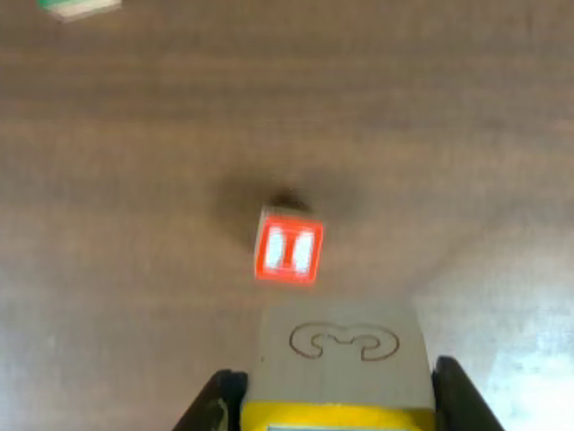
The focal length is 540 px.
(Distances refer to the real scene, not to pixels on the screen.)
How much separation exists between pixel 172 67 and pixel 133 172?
57mm

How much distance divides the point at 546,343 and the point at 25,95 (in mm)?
324

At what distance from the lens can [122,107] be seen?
0.916 ft

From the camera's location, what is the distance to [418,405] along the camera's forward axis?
8.0 cm

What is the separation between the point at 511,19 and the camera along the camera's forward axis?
0.921 ft

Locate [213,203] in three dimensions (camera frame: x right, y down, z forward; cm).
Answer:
(-3.9, -0.6, 29.3)

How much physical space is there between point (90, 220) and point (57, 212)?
0.056ft

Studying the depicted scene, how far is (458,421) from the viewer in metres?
0.075

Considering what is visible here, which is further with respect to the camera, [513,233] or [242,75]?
[513,233]

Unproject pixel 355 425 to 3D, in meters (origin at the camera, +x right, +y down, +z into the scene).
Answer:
(0.010, 0.031, 0.081)

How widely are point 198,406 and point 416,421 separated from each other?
3.2 cm

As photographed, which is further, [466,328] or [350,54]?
[466,328]

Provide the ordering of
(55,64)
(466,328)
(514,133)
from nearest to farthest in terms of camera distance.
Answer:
1. (55,64)
2. (514,133)
3. (466,328)

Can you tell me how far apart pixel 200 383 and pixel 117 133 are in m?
0.146

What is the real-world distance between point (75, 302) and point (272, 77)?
16.0 centimetres

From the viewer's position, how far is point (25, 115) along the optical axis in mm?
278

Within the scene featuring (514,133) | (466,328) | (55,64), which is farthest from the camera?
(466,328)

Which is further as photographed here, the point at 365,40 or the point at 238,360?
the point at 238,360

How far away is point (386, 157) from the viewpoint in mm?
293

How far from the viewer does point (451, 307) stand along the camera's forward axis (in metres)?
0.314

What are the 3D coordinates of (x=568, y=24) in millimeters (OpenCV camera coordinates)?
(154, -105, 283)

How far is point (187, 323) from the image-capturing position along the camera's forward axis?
0.306m

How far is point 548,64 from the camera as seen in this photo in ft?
0.942
